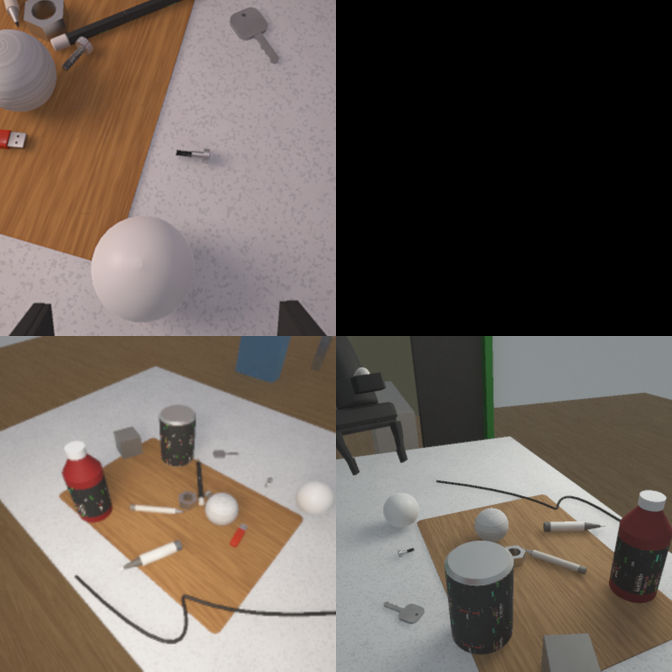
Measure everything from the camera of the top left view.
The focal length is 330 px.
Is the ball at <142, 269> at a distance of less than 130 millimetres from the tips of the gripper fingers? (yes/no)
yes
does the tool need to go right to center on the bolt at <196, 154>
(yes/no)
yes
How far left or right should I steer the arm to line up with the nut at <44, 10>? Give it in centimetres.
Roughly 10.3 centimetres to the left.
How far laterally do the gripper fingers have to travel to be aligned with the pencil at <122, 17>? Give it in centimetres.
3.4 centimetres to the left or so.
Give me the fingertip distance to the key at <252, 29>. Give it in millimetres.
About 259 millimetres straight-line.
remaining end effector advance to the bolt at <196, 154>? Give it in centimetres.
14.2 centimetres or so.
